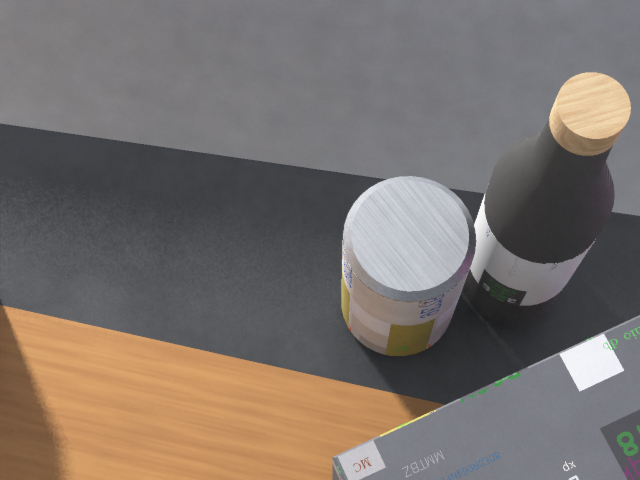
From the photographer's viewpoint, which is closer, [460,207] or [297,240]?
[460,207]

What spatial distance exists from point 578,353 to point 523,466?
0.049 m

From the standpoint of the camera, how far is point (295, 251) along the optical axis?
69.0 centimetres

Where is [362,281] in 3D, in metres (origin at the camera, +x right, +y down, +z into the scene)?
(0.021, 0.020, 0.559)

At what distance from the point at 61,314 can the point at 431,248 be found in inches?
9.53

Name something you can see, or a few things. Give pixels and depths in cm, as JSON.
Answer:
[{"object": "can", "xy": [404, 264], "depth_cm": 55.8}]

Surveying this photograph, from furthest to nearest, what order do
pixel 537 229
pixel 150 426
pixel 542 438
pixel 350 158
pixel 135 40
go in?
pixel 350 158 → pixel 135 40 → pixel 150 426 → pixel 537 229 → pixel 542 438

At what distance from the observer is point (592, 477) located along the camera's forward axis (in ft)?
1.403

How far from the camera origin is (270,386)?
0.662 meters

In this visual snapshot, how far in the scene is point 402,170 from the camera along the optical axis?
4.164 feet

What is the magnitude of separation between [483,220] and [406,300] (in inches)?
2.43

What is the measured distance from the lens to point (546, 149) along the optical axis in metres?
0.494

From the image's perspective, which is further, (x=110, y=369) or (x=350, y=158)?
(x=350, y=158)

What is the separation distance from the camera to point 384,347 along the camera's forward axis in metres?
0.648

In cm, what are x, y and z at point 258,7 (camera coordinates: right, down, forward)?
(-5.3, -20.0, 98.5)

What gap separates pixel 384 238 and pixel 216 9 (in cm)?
49.7

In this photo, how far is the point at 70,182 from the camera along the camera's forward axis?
706 mm

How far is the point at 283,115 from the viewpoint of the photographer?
3.883ft
